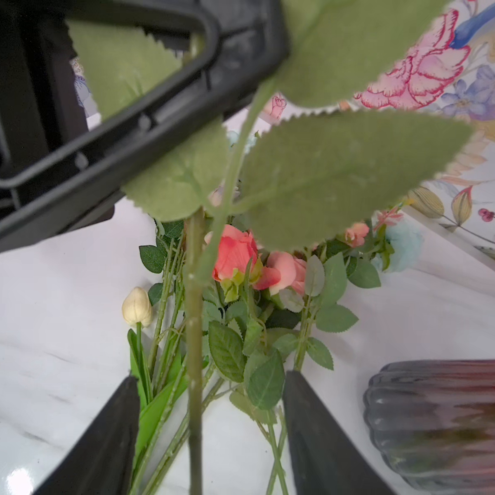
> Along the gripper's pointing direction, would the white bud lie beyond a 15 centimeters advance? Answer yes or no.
yes
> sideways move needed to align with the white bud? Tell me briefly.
I'd say 8.5 centimeters to the left.
